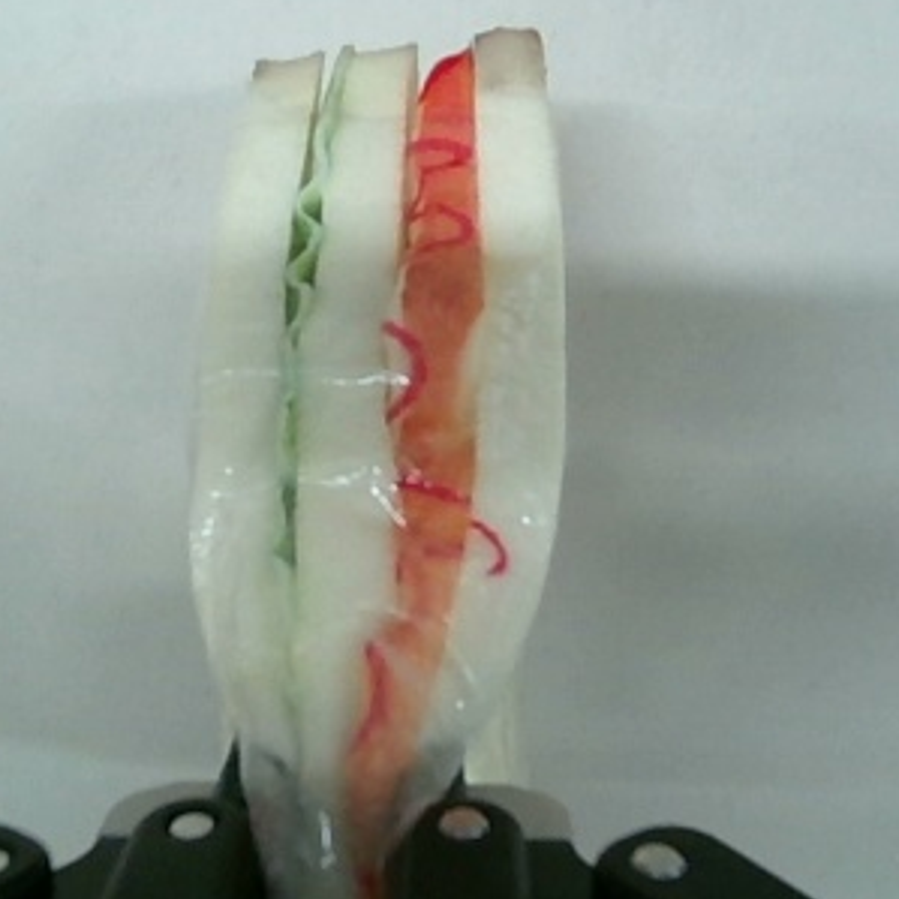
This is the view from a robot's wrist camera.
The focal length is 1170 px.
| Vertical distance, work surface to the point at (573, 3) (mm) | 0 |
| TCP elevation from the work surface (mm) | 101 |
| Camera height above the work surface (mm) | 247 |
